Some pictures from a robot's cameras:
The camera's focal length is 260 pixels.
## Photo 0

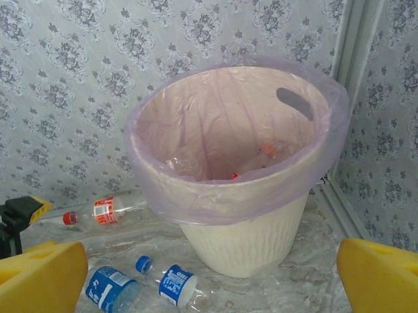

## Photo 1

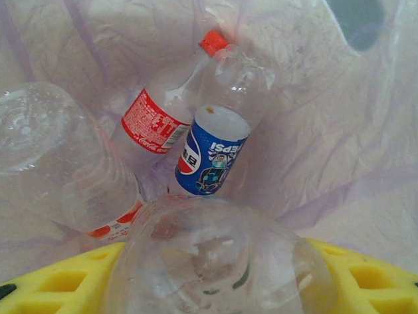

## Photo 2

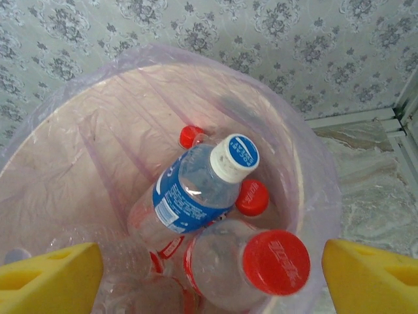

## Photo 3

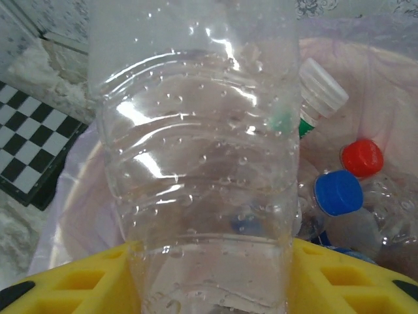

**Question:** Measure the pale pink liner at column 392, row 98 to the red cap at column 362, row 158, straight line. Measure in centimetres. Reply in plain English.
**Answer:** The straight-line distance between the pale pink liner at column 392, row 98 and the red cap at column 362, row 158 is 5.2 cm.

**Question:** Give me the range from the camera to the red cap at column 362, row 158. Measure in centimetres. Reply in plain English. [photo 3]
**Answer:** The range from the camera to the red cap at column 362, row 158 is 20.5 cm.

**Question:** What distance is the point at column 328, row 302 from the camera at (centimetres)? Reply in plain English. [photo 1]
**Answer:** Relative to the camera, the point at column 328, row 302 sits at a depth of 6.8 cm.

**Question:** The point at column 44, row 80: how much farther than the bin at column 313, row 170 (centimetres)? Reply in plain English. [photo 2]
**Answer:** The additional distance from the camera to the point at column 44, row 80, beyond the bin at column 313, row 170, is 27.3 cm.

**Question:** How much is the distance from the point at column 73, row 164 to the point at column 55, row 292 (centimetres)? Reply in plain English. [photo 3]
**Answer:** The distance from the point at column 73, row 164 to the point at column 55, row 292 is 11.1 cm.

